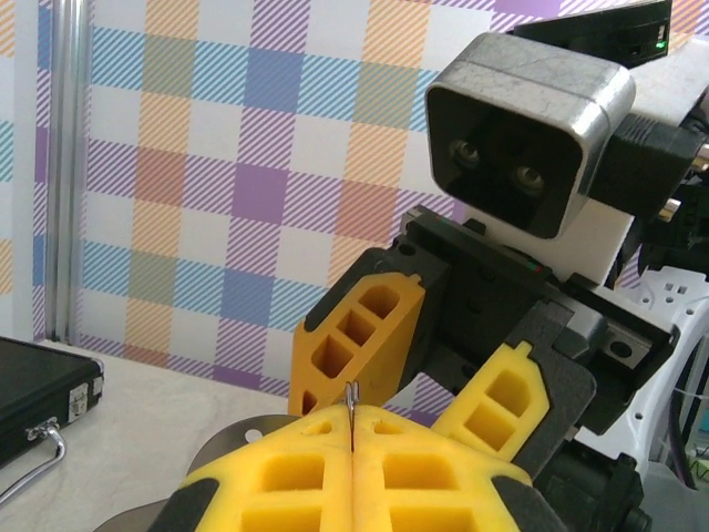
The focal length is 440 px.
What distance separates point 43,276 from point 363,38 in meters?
0.663

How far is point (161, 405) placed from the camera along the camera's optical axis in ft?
1.927

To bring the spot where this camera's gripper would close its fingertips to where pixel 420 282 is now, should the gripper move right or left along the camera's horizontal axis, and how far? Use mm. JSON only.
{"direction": "right", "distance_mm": 23}

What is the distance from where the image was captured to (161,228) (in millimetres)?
741

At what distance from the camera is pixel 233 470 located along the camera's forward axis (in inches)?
2.63

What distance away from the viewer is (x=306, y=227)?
27.71 inches

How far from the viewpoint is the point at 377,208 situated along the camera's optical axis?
682mm

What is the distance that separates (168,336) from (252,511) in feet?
2.563

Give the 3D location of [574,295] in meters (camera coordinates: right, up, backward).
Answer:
(0.076, -0.009, -0.145)

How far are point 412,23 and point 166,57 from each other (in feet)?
1.277

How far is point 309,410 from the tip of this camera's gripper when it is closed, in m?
0.038

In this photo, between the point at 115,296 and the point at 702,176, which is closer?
the point at 702,176

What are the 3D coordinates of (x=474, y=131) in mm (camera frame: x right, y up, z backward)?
(33, 35, -112)

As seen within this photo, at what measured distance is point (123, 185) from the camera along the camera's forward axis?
2.418 ft

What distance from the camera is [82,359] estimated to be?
1.769 feet

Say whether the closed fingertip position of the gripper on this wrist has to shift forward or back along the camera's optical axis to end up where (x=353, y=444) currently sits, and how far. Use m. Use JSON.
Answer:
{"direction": "back", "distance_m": 0.019}

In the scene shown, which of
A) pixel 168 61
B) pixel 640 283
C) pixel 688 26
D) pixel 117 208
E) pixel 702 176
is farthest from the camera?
pixel 117 208

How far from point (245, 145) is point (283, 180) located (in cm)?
8.2

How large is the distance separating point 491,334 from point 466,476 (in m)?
0.095

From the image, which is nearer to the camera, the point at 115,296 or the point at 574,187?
the point at 574,187

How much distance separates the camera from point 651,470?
1.971 feet

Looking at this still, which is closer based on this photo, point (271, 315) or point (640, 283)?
point (640, 283)

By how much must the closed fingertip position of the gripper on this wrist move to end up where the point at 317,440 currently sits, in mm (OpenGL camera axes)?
(-6, 5, 17)

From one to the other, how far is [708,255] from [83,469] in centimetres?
64.6

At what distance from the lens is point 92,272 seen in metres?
0.772

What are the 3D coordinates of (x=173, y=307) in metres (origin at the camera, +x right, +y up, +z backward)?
(-0.307, -0.070, -0.762)

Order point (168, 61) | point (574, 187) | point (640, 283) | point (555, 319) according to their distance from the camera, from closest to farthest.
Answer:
point (574, 187) < point (555, 319) < point (640, 283) < point (168, 61)
